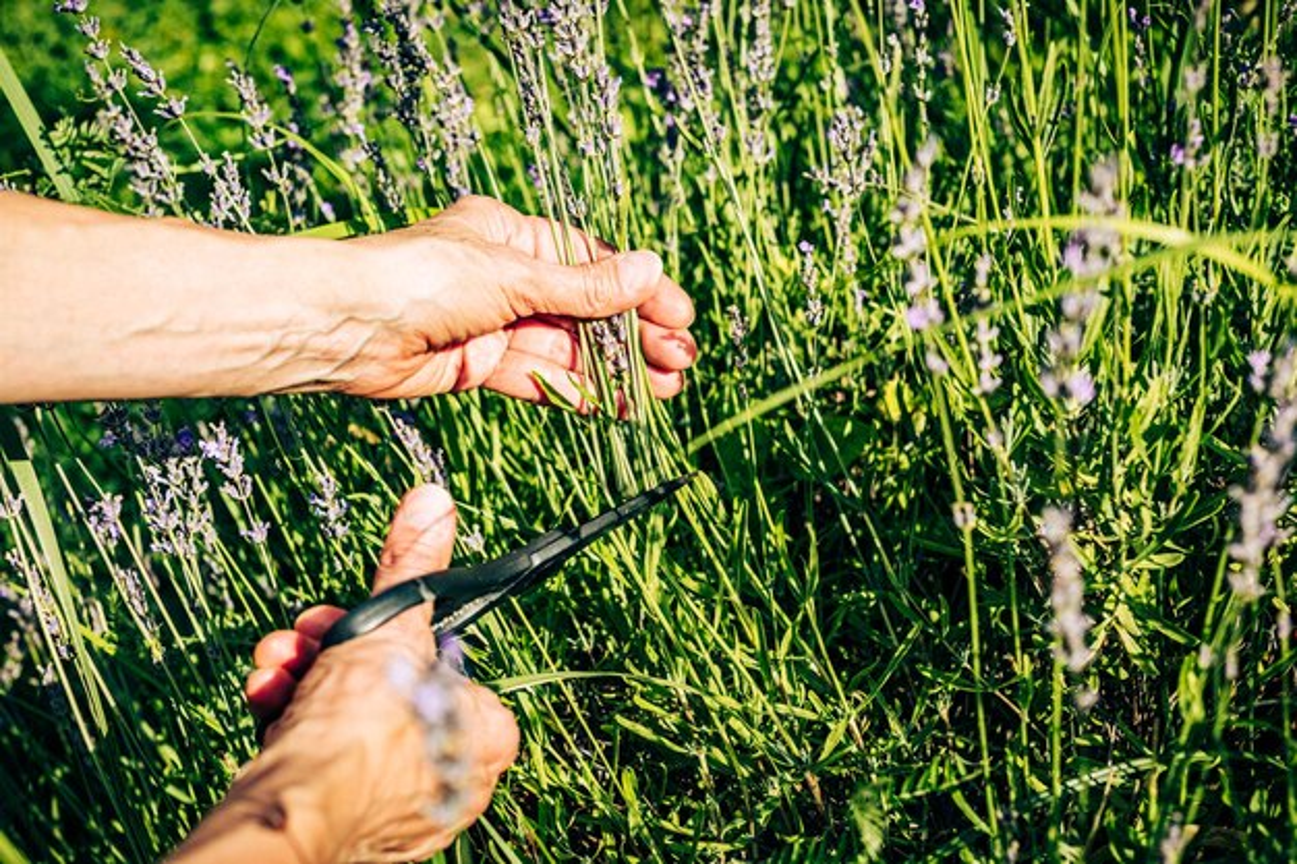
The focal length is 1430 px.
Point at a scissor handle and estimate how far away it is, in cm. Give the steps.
Pixel: (402, 601)
Edge pixels: (320, 643), (479, 577)
Apparent span = √((479 - 320)² + (643 - 577)²) = 172 px
Real span ≈ 6.7 cm
Distance from the camera = focal length × real span / apparent span = 1430 × 6.7 / 172 = 55.7 cm
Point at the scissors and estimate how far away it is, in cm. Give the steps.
Pixel: (492, 574)
Edge pixels: (322, 645), (690, 479)
Apparent span = √((690 - 322)² + (645 - 479)²) = 404 px
Real span ≈ 17.1 cm
Distance from the camera = focal length × real span / apparent span = 1430 × 17.1 / 404 = 60.5 cm
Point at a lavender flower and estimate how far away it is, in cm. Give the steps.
Pixel: (916, 243)
Edge pixels: (918, 150), (918, 330)
Apparent span = 330 - 150 = 180 px
Real span ≈ 6.3 cm
Distance from the camera = focal length × real span / apparent span = 1430 × 6.3 / 180 = 50.0 cm
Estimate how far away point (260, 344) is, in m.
0.665
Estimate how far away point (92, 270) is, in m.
0.634
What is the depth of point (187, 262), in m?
0.645
